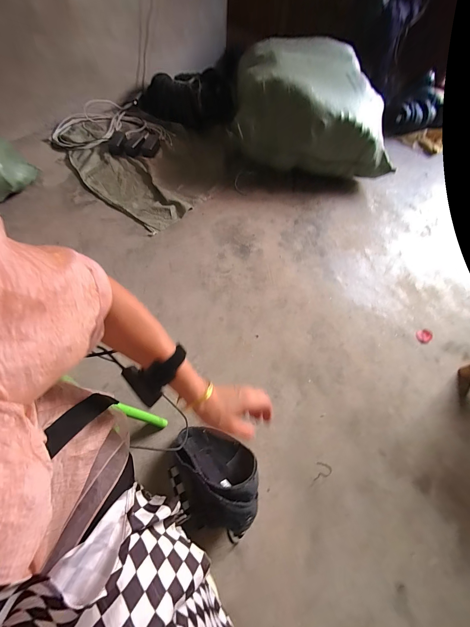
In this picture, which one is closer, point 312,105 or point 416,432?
point 416,432

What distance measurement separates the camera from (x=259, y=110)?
109.5cm

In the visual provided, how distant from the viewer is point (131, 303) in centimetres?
33.8

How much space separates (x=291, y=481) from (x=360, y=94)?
1484 millimetres

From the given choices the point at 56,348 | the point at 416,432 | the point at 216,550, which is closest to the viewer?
the point at 56,348

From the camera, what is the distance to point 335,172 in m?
1.26

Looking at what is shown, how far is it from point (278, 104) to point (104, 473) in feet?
4.37

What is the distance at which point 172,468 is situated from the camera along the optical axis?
2.324ft

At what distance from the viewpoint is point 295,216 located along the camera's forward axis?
1.18 meters

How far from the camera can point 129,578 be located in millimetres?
293

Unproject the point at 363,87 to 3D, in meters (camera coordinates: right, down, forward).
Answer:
(0.550, -0.971, 1.116)

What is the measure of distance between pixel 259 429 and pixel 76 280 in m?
0.67

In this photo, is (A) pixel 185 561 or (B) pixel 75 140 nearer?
(A) pixel 185 561

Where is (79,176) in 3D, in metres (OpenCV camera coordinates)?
(-0.769, -0.675, 1.286)

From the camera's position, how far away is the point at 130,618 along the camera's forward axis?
0.27 meters

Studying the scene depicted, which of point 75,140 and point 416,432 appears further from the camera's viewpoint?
point 75,140

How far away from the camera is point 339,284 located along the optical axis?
3.387 ft

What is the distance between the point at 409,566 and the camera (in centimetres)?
64.4

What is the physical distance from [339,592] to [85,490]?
681 mm

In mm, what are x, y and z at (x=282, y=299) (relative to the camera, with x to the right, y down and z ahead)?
(176, -54, 973)

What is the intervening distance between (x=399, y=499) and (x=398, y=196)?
130.8cm

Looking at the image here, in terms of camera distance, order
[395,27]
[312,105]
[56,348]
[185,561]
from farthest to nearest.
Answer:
[395,27] → [312,105] → [185,561] → [56,348]

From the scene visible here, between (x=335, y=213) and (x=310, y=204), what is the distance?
0.406 feet
